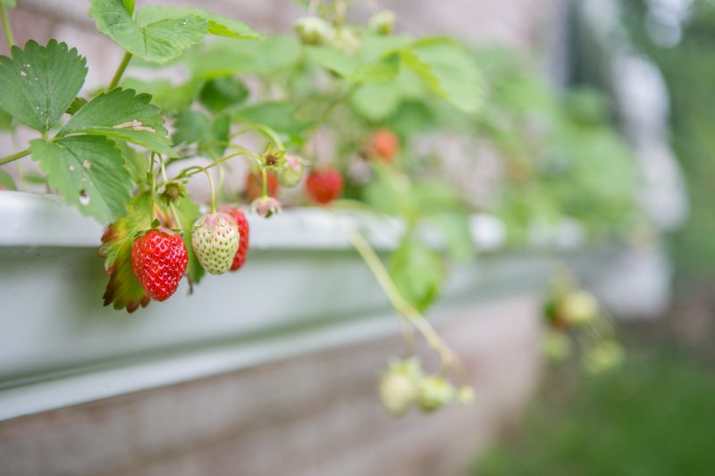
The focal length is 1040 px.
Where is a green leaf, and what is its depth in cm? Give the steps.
Location: (211, 18)
Edges: (139, 10), (259, 33)
Apparent size = √((259 − 139)² + (33 − 10)²) = 122 px
Physical size ≈ 5.1 cm
Distance from the camera = focal length × physical size ÷ apparent size = 1040 × 5.1 ÷ 122 = 43.5 cm
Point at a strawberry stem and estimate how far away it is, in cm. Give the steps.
Location: (404, 304)
Edges: (336, 217), (466, 383)
Apparent size = √((466 − 336)² + (383 − 217)²) = 211 px
Physical size ≈ 12.4 cm
Distance from the camera = focal length × physical size ÷ apparent size = 1040 × 12.4 ÷ 211 = 61.1 cm
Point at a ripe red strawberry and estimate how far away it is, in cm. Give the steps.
Location: (159, 262)
Edges: (156, 229), (161, 300)
Apparent size = √((161 − 156)² + (300 − 229)²) = 71 px
Physical size ≈ 2.8 cm
Distance from the camera = focal length × physical size ÷ apparent size = 1040 × 2.8 ÷ 71 = 41.0 cm
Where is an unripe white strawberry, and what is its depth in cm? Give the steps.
Location: (215, 241)
Edges: (214, 213), (216, 273)
Apparent size = √((216 − 214)² + (273 − 213)²) = 60 px
Physical size ≈ 2.4 cm
Distance from the camera = focal length × physical size ÷ apparent size = 1040 × 2.4 ÷ 60 = 41.6 cm
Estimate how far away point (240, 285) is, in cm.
53.3
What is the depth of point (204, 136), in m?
0.489
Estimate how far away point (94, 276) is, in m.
0.444
